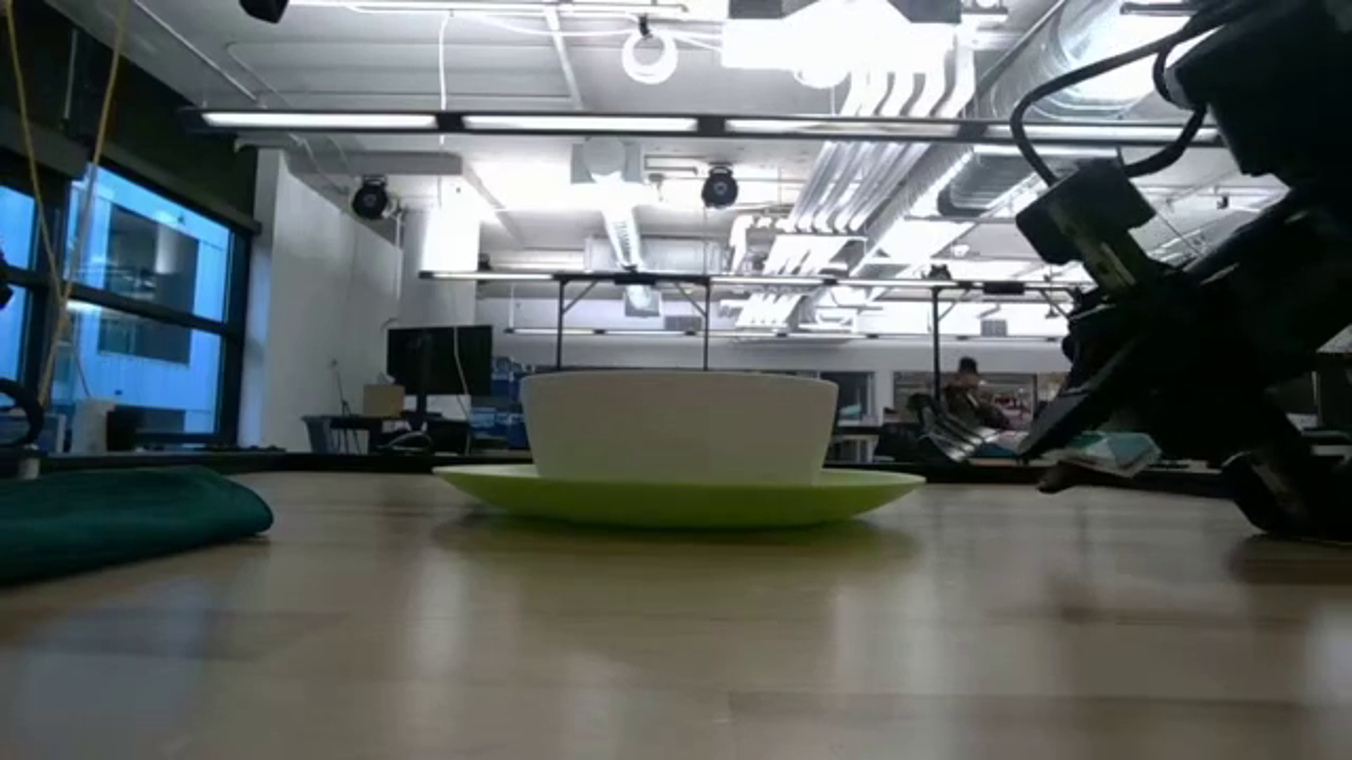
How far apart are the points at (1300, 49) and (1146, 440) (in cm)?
16.1
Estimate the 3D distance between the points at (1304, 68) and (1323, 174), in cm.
5.7
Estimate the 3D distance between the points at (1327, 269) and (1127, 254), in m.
0.069
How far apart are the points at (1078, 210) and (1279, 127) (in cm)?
8.0
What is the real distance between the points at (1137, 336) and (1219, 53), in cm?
12.1
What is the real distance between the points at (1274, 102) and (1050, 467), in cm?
17.1
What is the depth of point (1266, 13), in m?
0.284
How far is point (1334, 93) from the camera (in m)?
0.268
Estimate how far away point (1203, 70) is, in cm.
29.2
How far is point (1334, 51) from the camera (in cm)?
26.4
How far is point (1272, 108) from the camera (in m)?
0.279
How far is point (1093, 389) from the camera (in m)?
0.285
